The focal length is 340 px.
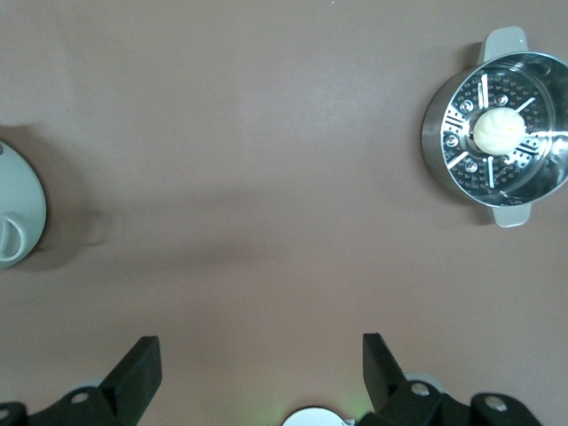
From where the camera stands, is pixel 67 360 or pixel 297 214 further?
pixel 67 360

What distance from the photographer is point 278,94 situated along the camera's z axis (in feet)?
1.918

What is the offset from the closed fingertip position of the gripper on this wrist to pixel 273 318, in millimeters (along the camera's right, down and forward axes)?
(-13, 145, 512)

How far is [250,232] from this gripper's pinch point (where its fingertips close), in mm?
478

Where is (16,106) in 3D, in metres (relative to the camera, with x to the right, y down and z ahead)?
(-0.460, -0.185, 0.581)

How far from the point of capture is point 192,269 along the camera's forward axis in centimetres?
65.2

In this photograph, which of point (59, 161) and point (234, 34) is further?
point (59, 161)

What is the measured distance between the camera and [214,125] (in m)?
0.595

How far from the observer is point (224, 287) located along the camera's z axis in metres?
0.661

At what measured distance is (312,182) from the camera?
0.619 m

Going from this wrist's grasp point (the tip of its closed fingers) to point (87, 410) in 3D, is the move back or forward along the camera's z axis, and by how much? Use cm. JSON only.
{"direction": "back", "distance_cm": 6.8}

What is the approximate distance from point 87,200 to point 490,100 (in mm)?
736

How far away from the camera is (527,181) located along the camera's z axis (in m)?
0.607

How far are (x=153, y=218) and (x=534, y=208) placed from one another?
0.709 metres

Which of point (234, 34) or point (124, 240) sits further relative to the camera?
point (124, 240)

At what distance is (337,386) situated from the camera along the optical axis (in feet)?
2.332

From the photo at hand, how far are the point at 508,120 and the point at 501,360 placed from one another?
0.489 meters

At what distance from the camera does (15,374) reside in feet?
2.294

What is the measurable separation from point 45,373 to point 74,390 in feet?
2.568

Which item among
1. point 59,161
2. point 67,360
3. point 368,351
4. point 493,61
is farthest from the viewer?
point 67,360

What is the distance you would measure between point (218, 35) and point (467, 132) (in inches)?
17.99

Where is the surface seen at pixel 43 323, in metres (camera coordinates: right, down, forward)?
(-0.482, 0.216, 0.674)

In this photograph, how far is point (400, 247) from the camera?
0.648 m

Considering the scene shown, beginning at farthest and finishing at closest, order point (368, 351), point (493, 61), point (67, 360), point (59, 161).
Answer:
point (67, 360) → point (59, 161) → point (493, 61) → point (368, 351)

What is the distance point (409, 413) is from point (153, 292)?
645mm

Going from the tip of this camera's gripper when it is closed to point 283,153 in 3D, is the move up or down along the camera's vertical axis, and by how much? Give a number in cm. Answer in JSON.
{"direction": "up", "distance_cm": 16.6}

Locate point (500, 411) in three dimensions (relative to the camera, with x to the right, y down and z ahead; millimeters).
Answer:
(57, 53, 91)
